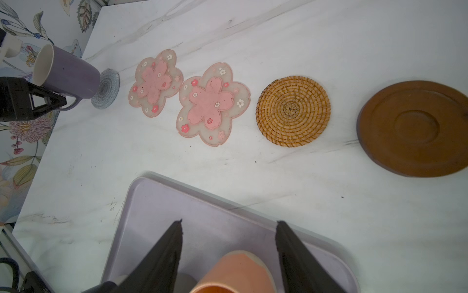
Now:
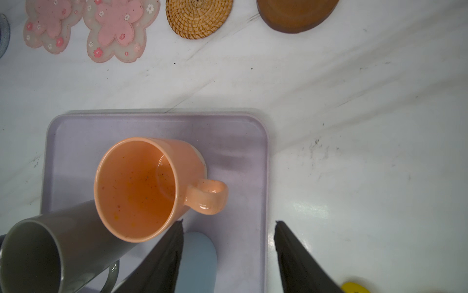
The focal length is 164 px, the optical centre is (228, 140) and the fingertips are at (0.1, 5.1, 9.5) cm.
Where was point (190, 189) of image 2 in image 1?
out of view
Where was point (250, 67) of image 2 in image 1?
[340, 195]
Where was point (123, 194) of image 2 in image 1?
out of view
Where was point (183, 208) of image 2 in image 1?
out of view
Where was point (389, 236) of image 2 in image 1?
out of view
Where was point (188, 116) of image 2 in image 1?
[261, 223]
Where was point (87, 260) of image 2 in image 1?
out of view
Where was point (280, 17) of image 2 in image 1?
[388, 157]
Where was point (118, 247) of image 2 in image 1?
out of view
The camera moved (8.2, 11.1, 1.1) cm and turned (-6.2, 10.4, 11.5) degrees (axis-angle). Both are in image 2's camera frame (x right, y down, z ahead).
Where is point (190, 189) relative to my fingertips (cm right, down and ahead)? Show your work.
Match in image 1: out of view, so can't triangulate
Depth by eye ~ 14.9 cm
Right of the camera ~ -3.5 cm
Down from the camera ~ 4.2 cm
From the fingertips = (right, down, depth) - fingertips = (-3.5, 4.2, 14.9) - (0.1, 5.1, 9.5) = (-3.6, -0.9, 5.4) cm
Between the fingers? no
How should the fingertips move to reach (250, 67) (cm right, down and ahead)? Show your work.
Match in image 1: (340, 195)
Lens distortion: small, but non-square pixels can throw off triangulation
Depth by eye ~ 23.0 cm
Right of the camera ~ 3.1 cm
Down from the camera ~ -9.5 cm
From the fingertips = (right, down, depth) - fingertips = (3.1, -9.5, 23.0) - (0.1, 5.1, 9.5) = (3.0, -14.6, 13.5) cm
Between the fingers? no
